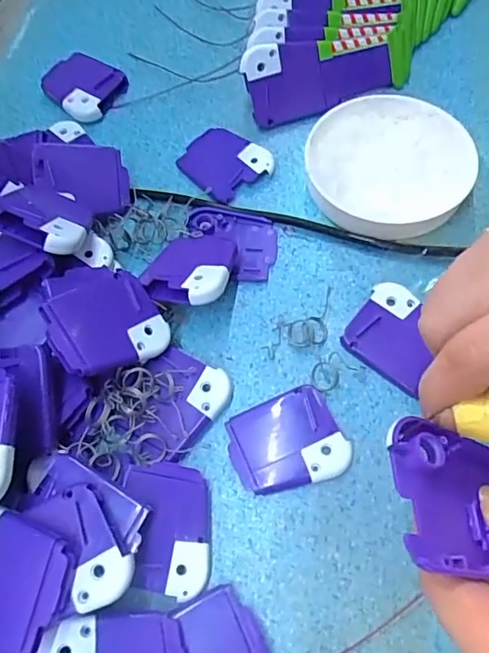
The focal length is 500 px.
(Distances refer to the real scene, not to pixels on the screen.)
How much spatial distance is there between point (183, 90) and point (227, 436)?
0.886 feet

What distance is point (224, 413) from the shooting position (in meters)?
0.292

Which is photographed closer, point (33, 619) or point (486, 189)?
point (33, 619)

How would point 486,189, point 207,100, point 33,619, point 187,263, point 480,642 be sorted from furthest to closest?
point 207,100 → point 486,189 → point 187,263 → point 33,619 → point 480,642

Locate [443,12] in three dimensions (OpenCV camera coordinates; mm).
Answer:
(160, -253, 406)

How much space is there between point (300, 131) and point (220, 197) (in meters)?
0.082

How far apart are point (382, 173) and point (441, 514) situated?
22.5 cm

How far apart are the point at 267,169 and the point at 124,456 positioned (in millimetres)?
213

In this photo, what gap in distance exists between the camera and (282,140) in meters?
0.368

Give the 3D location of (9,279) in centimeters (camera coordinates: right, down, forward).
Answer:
(-12.8, -2.6, 27.5)

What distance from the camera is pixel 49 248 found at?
0.275 meters

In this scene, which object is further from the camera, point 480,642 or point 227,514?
point 227,514

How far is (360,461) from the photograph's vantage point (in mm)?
277

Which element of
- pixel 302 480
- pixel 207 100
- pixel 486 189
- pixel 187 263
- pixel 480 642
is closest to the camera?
pixel 480 642

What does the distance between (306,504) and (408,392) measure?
0.086 metres

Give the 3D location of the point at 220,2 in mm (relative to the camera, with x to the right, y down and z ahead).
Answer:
(-20, -276, 428)

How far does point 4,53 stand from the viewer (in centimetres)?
42.3

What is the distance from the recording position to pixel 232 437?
284mm

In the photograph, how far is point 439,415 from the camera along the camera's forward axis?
183mm

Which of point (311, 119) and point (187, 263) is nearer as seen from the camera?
point (187, 263)

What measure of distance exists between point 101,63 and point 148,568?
1.201ft

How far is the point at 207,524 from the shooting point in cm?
26.3

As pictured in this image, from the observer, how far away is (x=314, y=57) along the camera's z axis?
35.5cm
